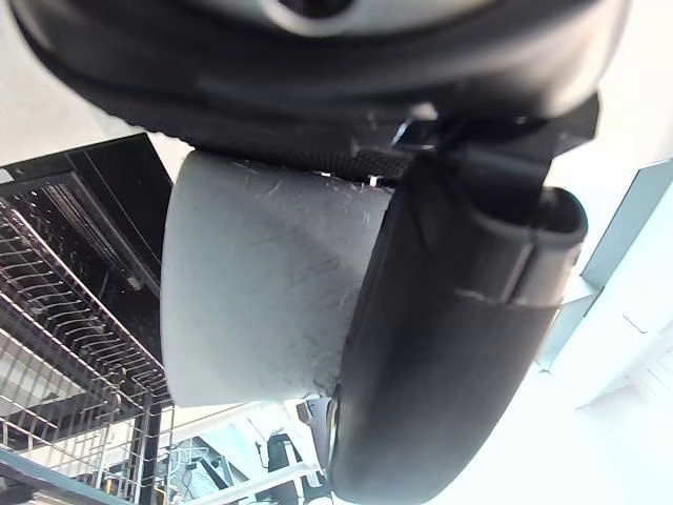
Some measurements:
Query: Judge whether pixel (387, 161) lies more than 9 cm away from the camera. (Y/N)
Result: N
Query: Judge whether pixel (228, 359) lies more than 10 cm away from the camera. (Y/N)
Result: N
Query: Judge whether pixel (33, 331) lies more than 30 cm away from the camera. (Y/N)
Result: Y
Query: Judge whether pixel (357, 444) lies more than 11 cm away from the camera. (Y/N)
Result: N
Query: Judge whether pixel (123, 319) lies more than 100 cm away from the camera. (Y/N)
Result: N
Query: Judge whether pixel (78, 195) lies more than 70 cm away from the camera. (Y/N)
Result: N
